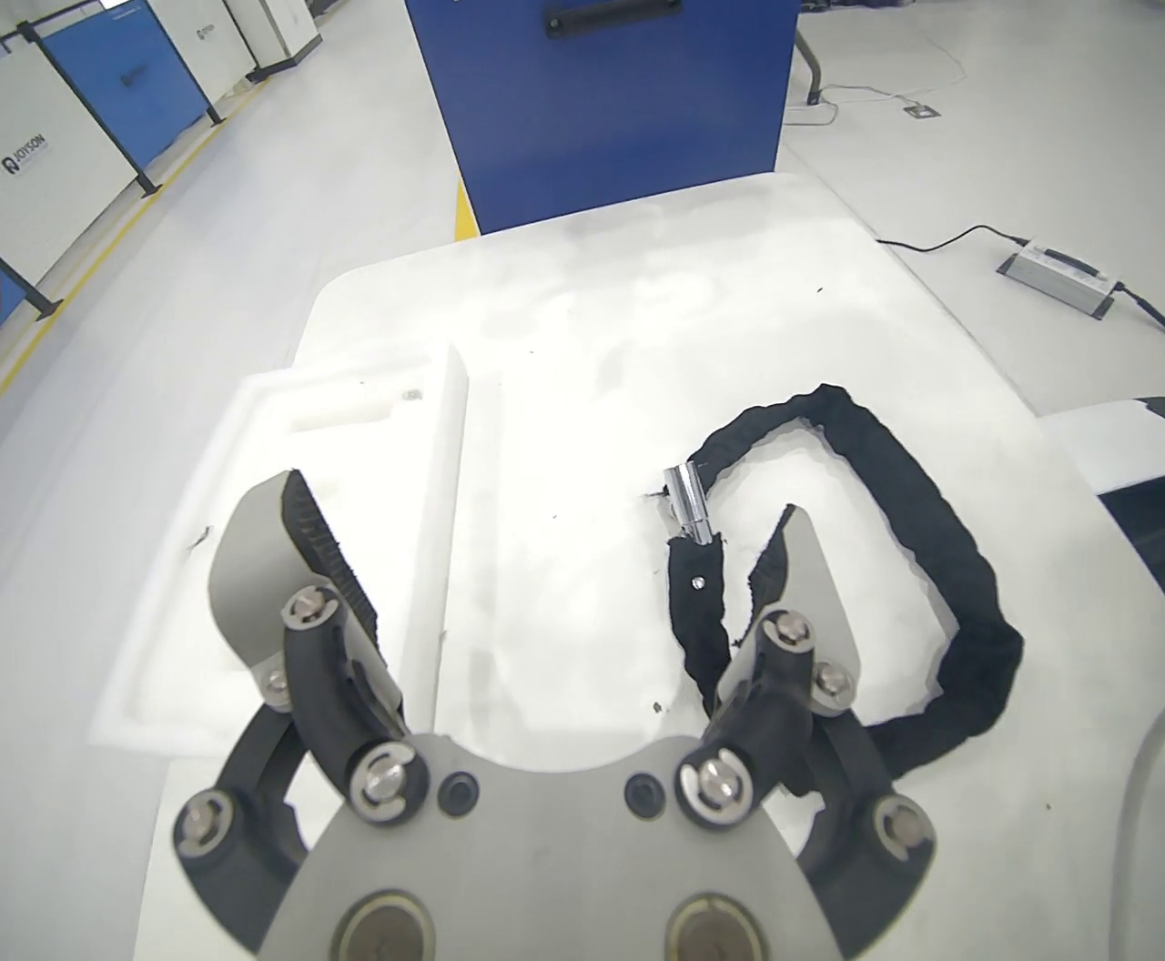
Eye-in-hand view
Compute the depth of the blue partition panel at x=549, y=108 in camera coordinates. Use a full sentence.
The blue partition panel at x=549, y=108 lies at roughly 47.7cm from the camera.
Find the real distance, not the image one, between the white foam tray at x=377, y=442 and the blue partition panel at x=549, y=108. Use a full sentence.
The blue partition panel at x=549, y=108 lies at a distance from the white foam tray at x=377, y=442 of about 44.4cm.
